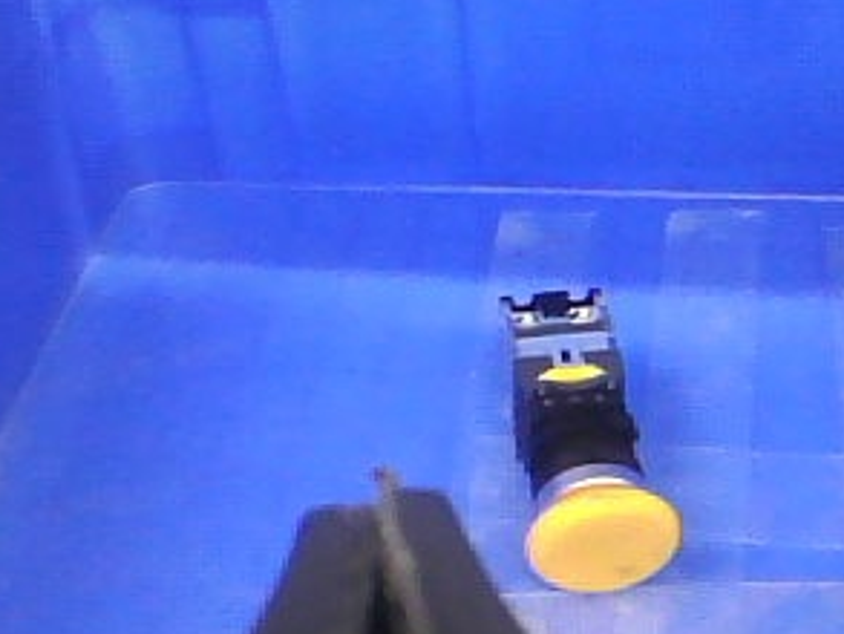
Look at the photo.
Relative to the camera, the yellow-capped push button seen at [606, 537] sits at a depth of 14.4 inches.
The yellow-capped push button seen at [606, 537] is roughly 1.5 inches across.
